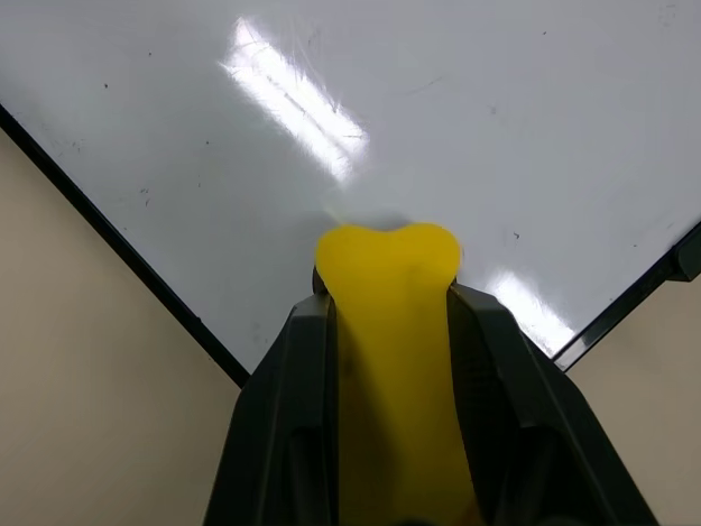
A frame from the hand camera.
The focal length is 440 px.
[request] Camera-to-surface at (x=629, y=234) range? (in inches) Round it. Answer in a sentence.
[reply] I'd say 4 inches.
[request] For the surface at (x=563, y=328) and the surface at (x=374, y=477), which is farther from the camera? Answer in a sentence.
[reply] The more distant is the surface at (x=563, y=328).
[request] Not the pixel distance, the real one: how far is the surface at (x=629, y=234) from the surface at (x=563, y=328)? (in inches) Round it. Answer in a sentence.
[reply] I'd say 1 inch.
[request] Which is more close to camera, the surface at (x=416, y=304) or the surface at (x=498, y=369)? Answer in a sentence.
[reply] The nearer one is the surface at (x=498, y=369).
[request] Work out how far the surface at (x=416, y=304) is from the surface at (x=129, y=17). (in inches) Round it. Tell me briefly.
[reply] Close to 4 inches.
